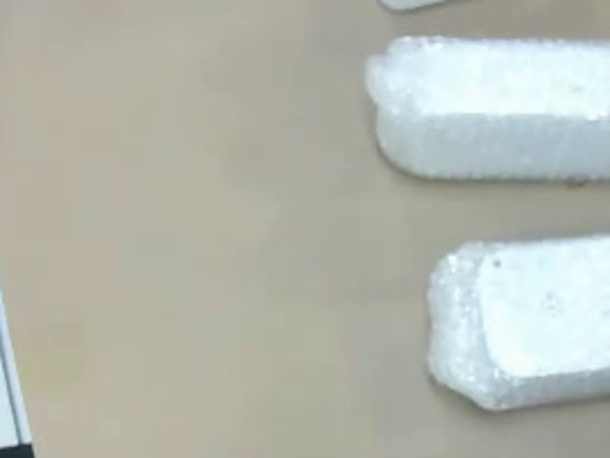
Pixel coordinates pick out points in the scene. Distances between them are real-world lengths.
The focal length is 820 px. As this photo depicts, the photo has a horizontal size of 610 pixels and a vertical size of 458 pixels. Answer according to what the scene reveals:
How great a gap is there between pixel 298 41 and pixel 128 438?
0.921ft

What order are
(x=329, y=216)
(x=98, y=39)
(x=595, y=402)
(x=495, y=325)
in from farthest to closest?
1. (x=98, y=39)
2. (x=329, y=216)
3. (x=595, y=402)
4. (x=495, y=325)

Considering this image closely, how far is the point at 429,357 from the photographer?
1.353ft

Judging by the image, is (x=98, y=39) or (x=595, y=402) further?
(x=98, y=39)

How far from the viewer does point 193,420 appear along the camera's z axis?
444 mm

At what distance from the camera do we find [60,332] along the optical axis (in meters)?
0.477

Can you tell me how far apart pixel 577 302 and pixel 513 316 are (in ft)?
0.111

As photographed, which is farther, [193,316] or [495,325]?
[193,316]

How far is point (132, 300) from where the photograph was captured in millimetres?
480

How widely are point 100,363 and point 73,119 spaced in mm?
175

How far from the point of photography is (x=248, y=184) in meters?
0.505

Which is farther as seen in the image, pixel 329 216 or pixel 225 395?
pixel 329 216

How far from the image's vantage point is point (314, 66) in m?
0.539

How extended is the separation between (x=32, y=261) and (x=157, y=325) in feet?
0.320

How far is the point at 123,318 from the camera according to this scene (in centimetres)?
47.6

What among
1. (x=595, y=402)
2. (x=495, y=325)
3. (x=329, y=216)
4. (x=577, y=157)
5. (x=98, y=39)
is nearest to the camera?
(x=495, y=325)

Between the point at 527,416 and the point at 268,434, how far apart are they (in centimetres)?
14.1

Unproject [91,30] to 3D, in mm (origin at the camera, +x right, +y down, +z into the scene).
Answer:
(-156, -146, 577)

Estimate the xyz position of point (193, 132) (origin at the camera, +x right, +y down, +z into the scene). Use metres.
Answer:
(-0.072, -0.063, 0.527)

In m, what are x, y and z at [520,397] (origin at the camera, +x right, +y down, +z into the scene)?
(0.108, 0.085, 0.399)

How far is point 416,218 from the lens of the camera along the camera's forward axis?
483 millimetres

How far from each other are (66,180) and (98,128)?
0.042 m

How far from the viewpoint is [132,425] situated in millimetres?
447
